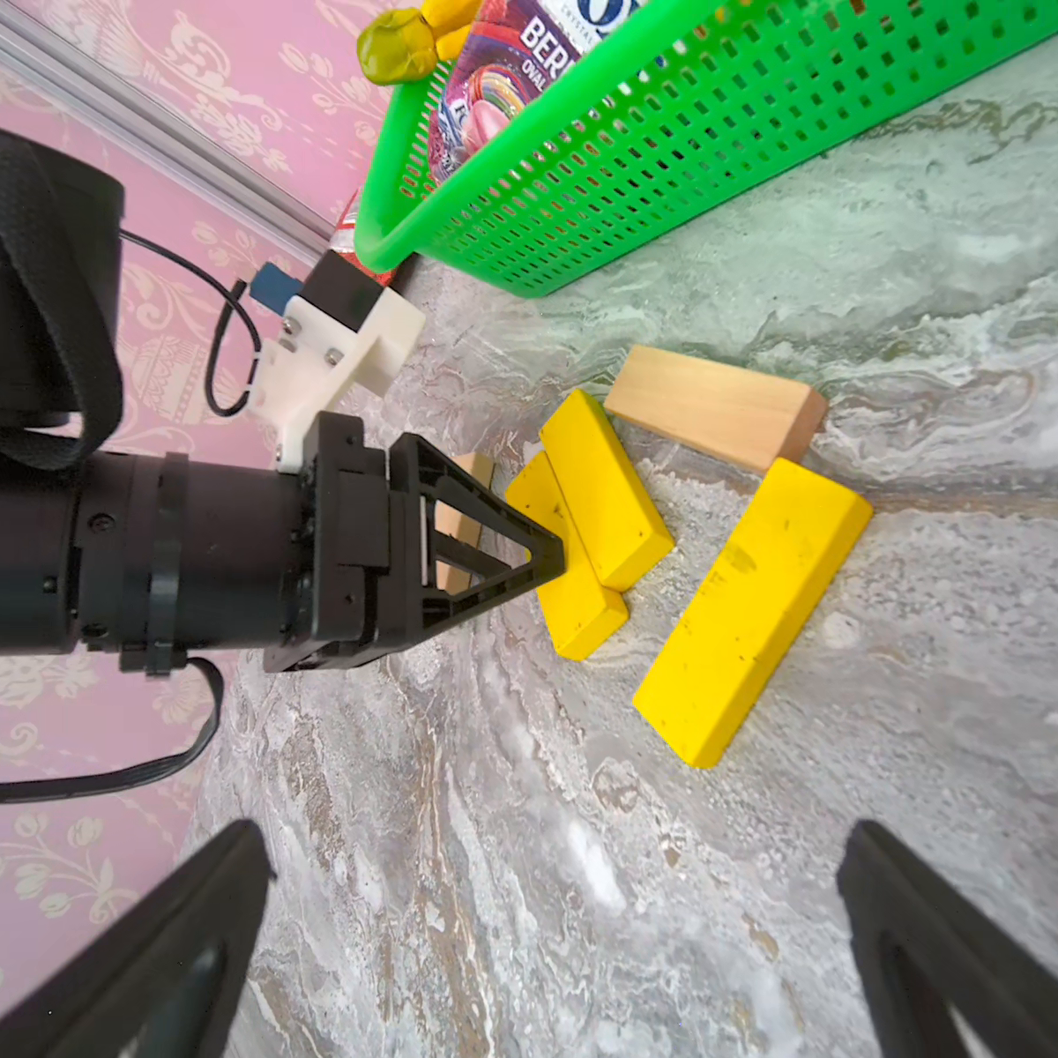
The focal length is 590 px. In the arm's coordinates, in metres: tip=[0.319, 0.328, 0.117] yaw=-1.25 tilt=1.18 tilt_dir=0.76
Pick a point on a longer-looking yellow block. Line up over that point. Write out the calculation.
Longer-looking yellow block: pixel (807, 516)
Where the gripper would land: (831, 874)
Offset right in the picture ≈ 0.021 m (measured in the arm's xy plane; from this camera angle, the point appears left of the landing spot)
Offset up in the picture ≈ 0.087 m
Picture right, in the arm's axes = (cos(yaw), sin(yaw)) = (cos(-1.25), sin(-1.25)) = (0.315, -0.949)
Picture up, in the arm's axes = (-sin(yaw), cos(yaw)) = (0.949, 0.315)
Move = offset right * picture right + offset up * picture up = 0.021 * (0.315, -0.949) + 0.087 * (0.949, 0.315) = (0.089, 0.007) m
Goal = tip + move = (0.319, 0.328) + (0.089, 0.007) = (0.408, 0.335) m
Length of the move = sqrt(0.089^2 + 0.007^2) = 0.089 m
Already lined up (within 0.02 m)? 0.089 >= 0.02, so no
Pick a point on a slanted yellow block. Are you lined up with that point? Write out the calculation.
Slanted yellow block: pixel (613, 512)
Where the gripper would land: (831, 874)
Offset right in the picture ≈ -0.052 m
Offset up in the picture ≈ 0.117 m
Picture right, in the arm's axes = (cos(yaw), sin(yaw)) = (cos(-1.25), sin(-1.25)) = (0.315, -0.949)
Picture up, in the arm's axes = (-sin(yaw), cos(yaw)) = (0.949, 0.315)
Move = offset right * picture right + offset up * picture up = -0.052 * (0.315, -0.949) + 0.117 * (0.949, 0.315) = (0.095, 0.086) m
Goal = tip + move = (0.319, 0.328) + (0.095, 0.086) = (0.414, 0.414) m
Length of the move = sqrt(0.095^2 + 0.086^2) = 0.128 m
Lined up (within 0.02 m)? 0.128 >= 0.02, so no
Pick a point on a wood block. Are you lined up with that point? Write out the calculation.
Wood block: pixel (748, 416)
Where the gripper would land: (831, 874)
Offset right in the picture ≈ 0.010 m (measured in the arm's xy plane; from this camera angle, the point appears left of the landing spot)
Offset up in the picture ≈ 0.127 m
Picture right, in the arm's axes = (cos(yaw), sin(yaw)) = (cos(-1.25), sin(-1.25)) = (0.315, -0.949)
Picture up, in the arm's axes = (-sin(yaw), cos(yaw)) = (0.949, 0.315)
Move = offset right * picture right + offset up * picture up = 0.010 * (0.315, -0.949) + 0.127 * (0.949, 0.315) = (0.124, 0.031) m
Goal = tip + move = (0.319, 0.328) + (0.124, 0.031) = (0.443, 0.359) m
Length of the move = sqrt(0.124^2 + 0.031^2) = 0.128 m
Lined up (within 0.02 m)? 0.128 >= 0.02, so no
